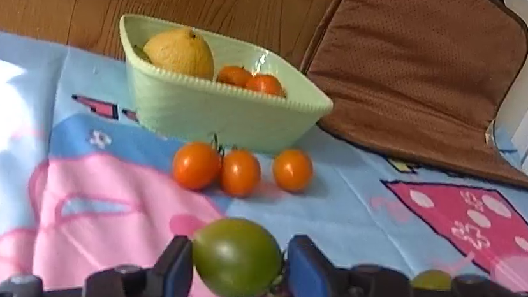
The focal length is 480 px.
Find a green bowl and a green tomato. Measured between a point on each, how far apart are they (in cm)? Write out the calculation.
Green bowl: pixel (176, 105), depth ~ 34.0 cm
Green tomato: pixel (236, 257), depth ~ 14.5 cm
Offset in the image plane ~ 7.7 cm
Depth offset = 34.0 - 14.5 = 19.5 cm
Total distance = sqrt(offset in the image plane**2 + depth offset**2) = sqrt(7.7**2 + 19.5**2) = 21.0 cm
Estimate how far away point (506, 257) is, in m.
0.37
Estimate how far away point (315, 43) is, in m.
0.58
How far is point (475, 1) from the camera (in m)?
0.59
